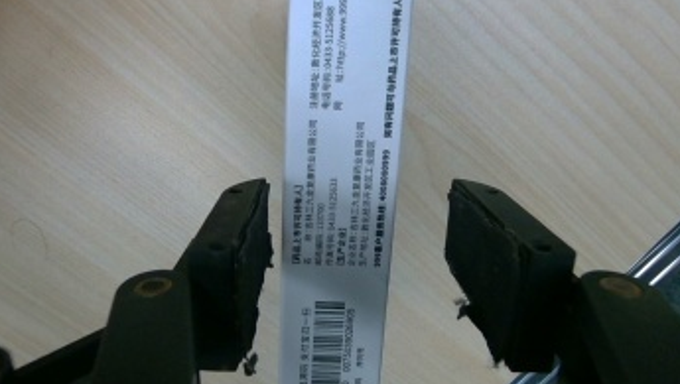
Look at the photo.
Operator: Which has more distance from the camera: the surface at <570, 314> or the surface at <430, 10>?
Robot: Out of the surface at <430, 10> and the surface at <570, 314>, the one further from the camera is the surface at <430, 10>.
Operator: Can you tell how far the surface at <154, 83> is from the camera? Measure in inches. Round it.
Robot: The estimated depth of the surface at <154, 83> from the camera is 7 inches.
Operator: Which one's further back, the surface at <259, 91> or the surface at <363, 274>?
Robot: In terms of distance to the camera, between the surface at <259, 91> and the surface at <363, 274> the larger belongs to the surface at <259, 91>.
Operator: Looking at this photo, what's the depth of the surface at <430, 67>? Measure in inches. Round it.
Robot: Relative to the camera, the surface at <430, 67> sits at a depth of 8 inches.
